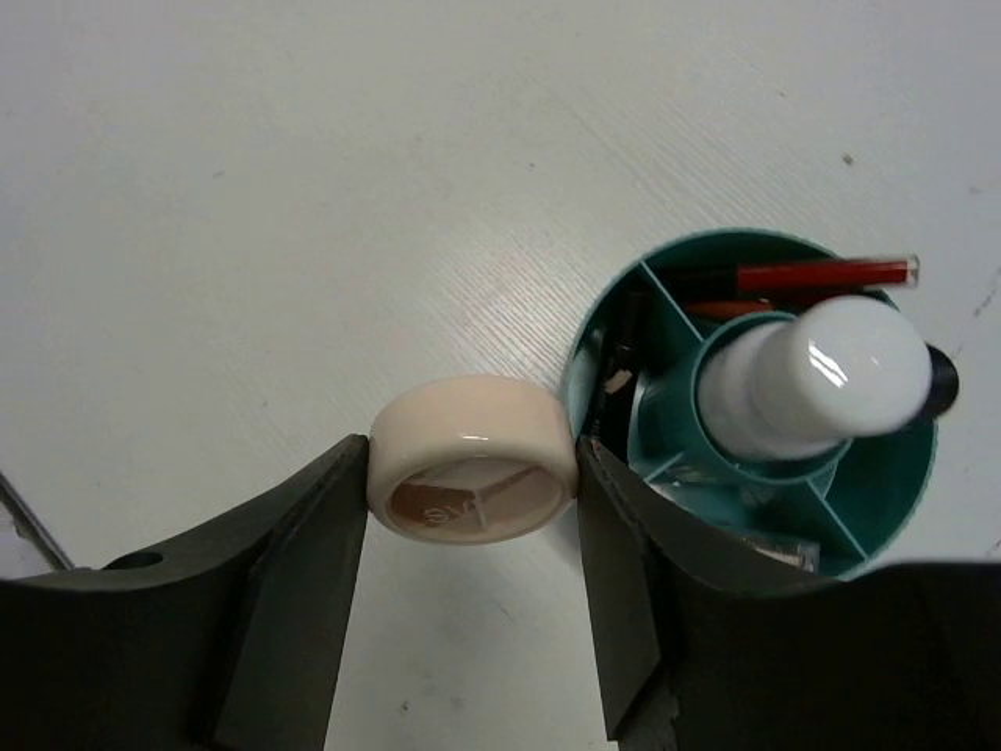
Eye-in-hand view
Question: Tapping the round compact on its left side as the camera sees it: will that move the round compact away from the white bottle at (x=829, y=376)?
Answer: No.

Question: Held up as a printed transparency and seen from its reverse side, which side of the white bottle at (x=829, y=376) would the round compact be on, right or left?
Answer: Right.

